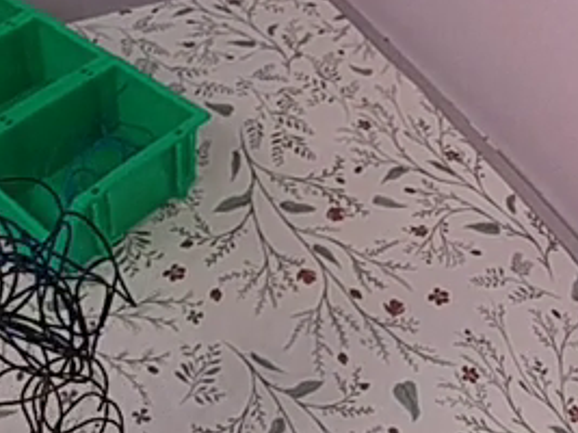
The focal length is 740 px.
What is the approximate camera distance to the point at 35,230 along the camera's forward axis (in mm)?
547

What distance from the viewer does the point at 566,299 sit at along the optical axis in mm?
594

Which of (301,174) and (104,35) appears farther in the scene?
(104,35)

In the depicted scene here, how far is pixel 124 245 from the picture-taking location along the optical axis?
59.8 centimetres

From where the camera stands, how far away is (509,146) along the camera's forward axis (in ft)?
2.365

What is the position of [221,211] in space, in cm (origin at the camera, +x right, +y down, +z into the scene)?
(-5.8, -0.5, 63.3)

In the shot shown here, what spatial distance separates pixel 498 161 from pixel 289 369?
0.319m

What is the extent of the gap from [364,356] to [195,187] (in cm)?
21.9

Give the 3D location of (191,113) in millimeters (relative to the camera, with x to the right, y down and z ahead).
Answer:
(-80, -84, 599)

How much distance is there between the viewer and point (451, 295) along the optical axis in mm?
591

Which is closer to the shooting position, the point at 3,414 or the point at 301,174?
the point at 3,414

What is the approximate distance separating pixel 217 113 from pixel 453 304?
0.301 m

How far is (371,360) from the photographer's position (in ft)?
1.782

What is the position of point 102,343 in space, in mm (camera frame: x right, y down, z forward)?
(-138, 95, 533)

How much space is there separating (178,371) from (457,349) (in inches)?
8.38

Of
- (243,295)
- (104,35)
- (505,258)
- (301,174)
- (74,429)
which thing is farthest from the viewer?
(104,35)

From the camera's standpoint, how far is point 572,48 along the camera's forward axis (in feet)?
1.974

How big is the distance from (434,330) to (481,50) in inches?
12.03

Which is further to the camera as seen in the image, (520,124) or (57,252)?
(520,124)

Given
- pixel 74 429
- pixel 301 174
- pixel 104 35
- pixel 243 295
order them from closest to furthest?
pixel 74 429 → pixel 243 295 → pixel 301 174 → pixel 104 35

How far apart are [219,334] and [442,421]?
0.177 metres

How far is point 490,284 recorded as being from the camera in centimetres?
60.0

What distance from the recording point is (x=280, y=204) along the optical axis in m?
0.646
